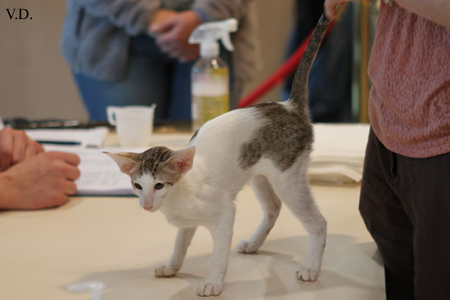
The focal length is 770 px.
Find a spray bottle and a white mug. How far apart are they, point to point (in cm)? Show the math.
Spray bottle: at (211, 71), depth ≈ 173.7 cm
White mug: at (132, 124), depth ≈ 174.0 cm
Difference across the image ≈ 21.4 cm
Depth difference = 174.0 - 173.7 = 0.3 cm
Straight-line distance = sqrt(difference across the image^2 + depth difference^2) = sqrt(21.4^2 + 0.3^2) = 21.4 cm
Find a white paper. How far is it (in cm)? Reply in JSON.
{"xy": [99, 171], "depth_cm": 161.2}
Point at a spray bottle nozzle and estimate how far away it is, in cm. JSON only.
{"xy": [213, 36], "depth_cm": 170.9}
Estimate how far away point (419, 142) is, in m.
1.166
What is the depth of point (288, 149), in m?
1.182
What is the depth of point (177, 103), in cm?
207.4
